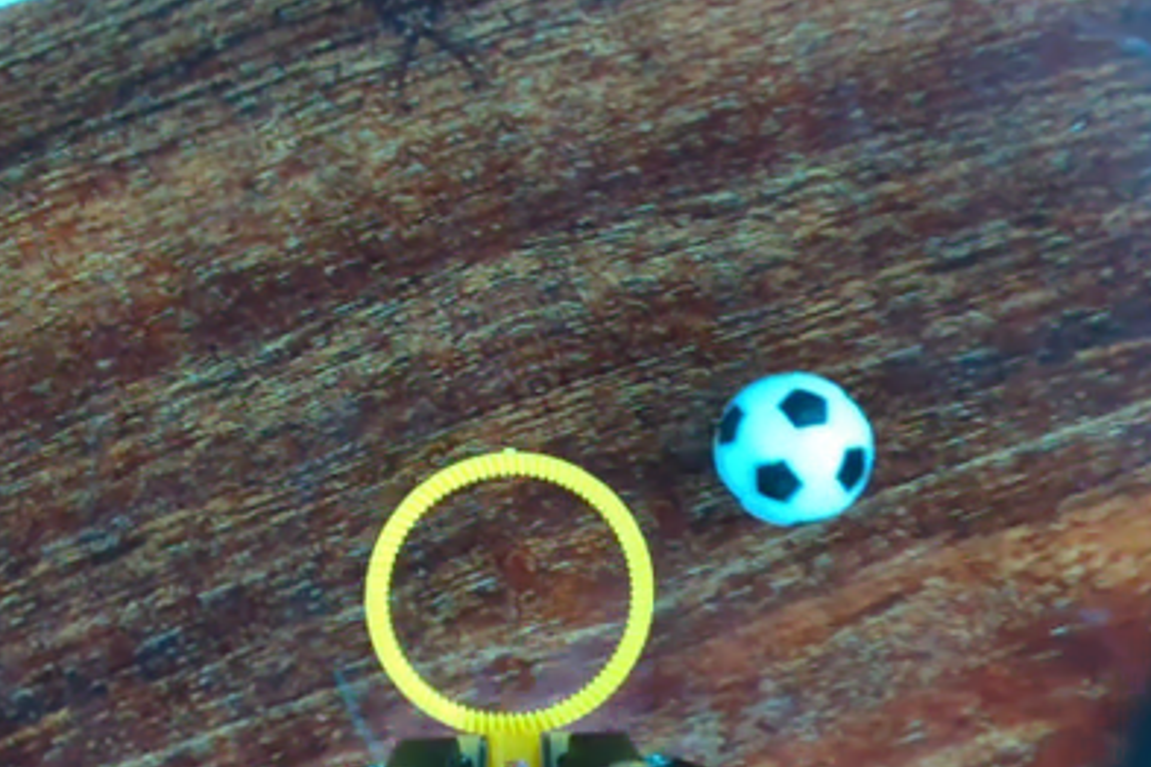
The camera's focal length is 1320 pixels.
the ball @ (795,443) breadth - 36 mm.
